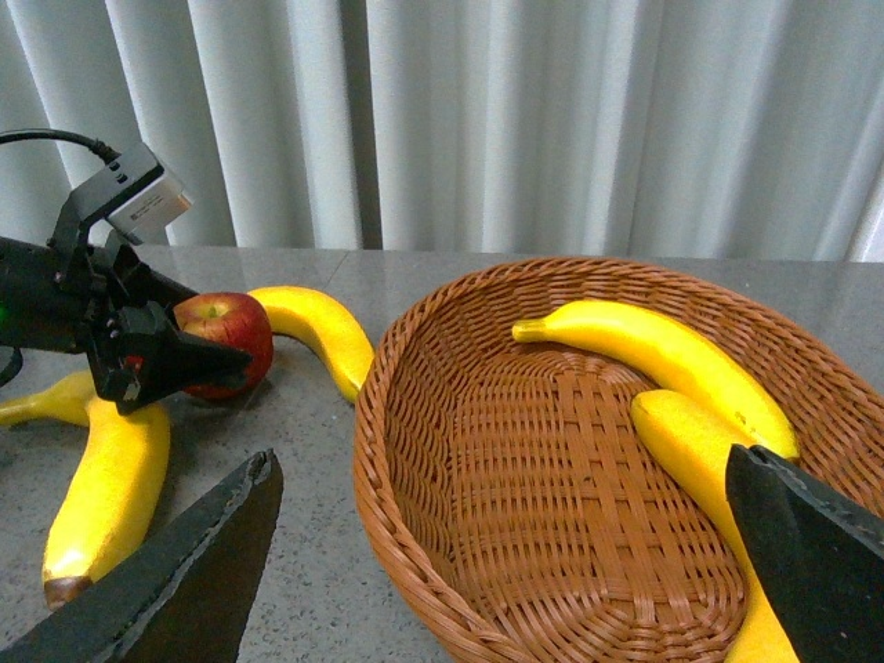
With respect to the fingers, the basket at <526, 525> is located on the right.
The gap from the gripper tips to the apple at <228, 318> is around 29.9 centimetres.
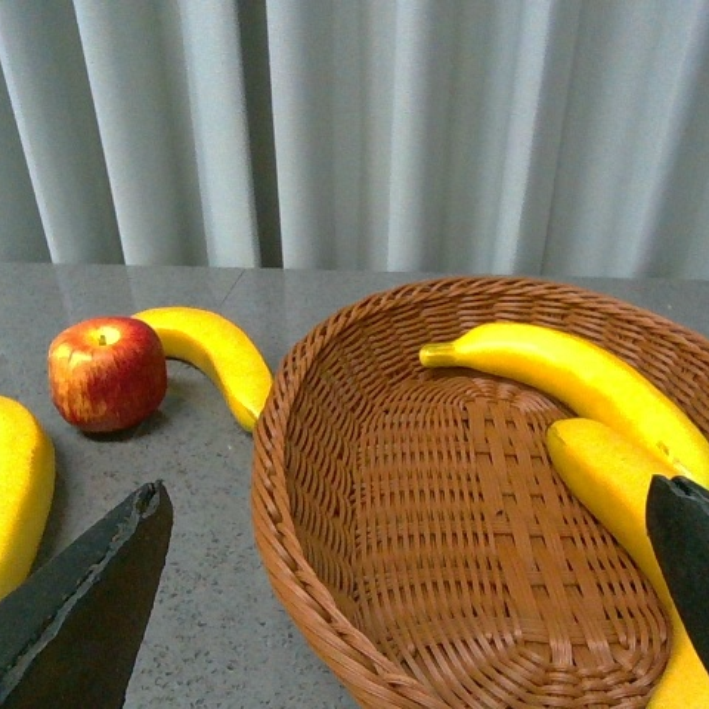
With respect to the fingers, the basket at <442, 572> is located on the right.
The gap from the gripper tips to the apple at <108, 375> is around 29.1 centimetres.
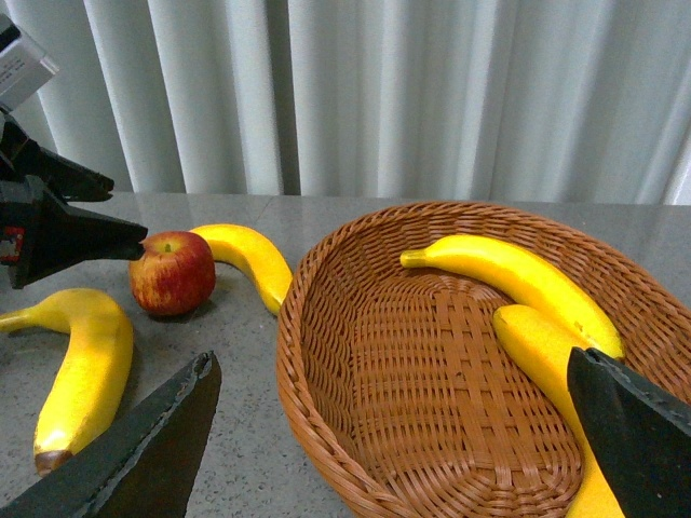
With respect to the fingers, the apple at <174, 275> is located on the left.
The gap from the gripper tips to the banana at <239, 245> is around 34.3 centimetres.
